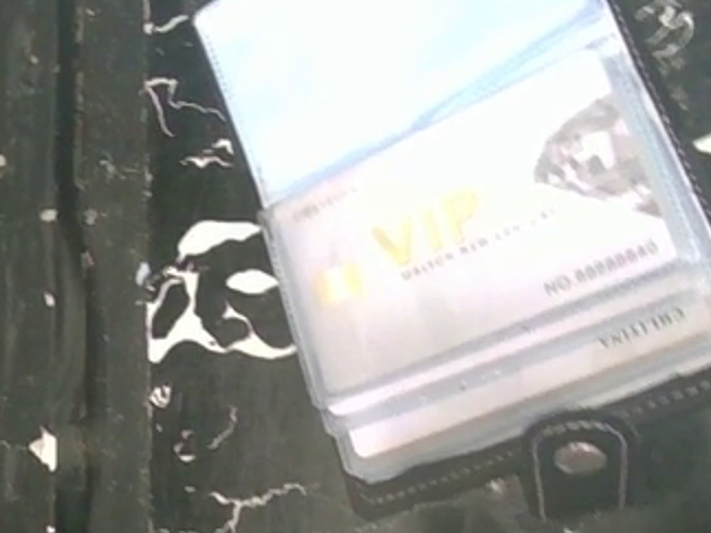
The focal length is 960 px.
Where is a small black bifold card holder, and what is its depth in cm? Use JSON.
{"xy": [524, 298], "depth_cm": 21.6}
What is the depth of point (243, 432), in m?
0.263
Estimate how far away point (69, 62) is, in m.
0.304
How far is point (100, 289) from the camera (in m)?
0.292
